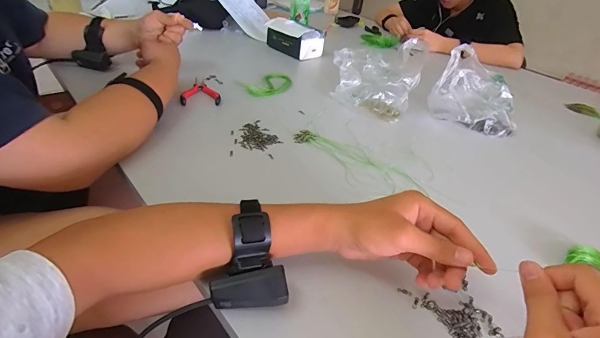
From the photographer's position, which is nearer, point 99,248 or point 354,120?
point 99,248

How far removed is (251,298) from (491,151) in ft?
1.736

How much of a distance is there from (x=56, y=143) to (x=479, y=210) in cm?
57.1

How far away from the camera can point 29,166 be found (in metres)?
0.404

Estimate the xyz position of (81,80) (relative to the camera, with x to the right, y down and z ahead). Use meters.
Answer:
(-0.510, -0.208, 0.793)

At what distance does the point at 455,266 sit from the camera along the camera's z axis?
30.3 centimetres

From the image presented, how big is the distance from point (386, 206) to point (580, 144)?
611 millimetres

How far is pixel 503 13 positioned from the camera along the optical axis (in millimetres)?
1145

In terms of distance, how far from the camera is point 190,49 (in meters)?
1.059

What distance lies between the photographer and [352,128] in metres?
0.642

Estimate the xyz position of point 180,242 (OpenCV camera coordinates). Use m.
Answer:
(-0.109, 0.068, 0.315)

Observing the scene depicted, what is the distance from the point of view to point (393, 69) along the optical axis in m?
0.685

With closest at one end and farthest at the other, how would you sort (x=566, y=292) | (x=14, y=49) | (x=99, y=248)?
(x=566, y=292) → (x=99, y=248) → (x=14, y=49)

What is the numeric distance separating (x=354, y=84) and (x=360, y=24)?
78.8cm

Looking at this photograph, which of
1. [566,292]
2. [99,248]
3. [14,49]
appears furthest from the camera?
[14,49]

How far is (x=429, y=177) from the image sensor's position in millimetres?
538

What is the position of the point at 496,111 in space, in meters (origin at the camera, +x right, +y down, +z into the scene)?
(0.387, -0.113, 0.656)

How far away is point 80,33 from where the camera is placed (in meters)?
0.759

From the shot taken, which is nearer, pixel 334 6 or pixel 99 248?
pixel 99 248

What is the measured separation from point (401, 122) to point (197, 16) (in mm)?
791

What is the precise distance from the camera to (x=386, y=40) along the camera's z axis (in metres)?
1.102

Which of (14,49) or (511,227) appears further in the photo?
(14,49)

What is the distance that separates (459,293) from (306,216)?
0.192m
